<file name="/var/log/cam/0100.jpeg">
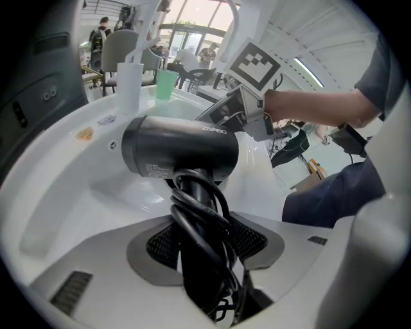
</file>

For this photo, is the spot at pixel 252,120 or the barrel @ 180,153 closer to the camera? Pretty sure it's the barrel @ 180,153.
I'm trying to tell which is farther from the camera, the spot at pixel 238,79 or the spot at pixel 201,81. Looks like the spot at pixel 201,81.
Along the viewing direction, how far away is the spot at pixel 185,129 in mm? About 103mm.
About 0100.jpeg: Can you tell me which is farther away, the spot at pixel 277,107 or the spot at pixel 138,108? Farther: the spot at pixel 138,108
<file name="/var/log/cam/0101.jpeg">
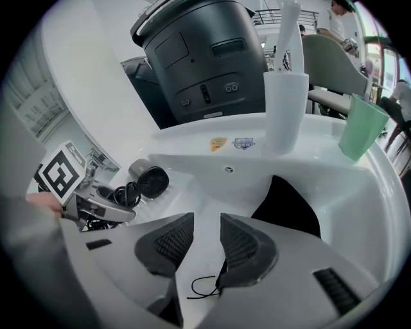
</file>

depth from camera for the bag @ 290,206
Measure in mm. Somewhere near 123mm.
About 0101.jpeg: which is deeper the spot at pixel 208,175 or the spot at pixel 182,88 Probably the spot at pixel 182,88.
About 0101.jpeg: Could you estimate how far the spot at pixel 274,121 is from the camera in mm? Estimated at 108mm.
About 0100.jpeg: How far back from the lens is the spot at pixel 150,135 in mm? Close to 94mm.
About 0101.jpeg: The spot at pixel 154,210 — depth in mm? About 189mm from the camera.
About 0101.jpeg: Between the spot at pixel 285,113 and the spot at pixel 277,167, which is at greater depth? The spot at pixel 277,167, I'd say.
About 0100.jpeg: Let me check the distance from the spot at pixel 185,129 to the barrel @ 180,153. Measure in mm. approx 27mm
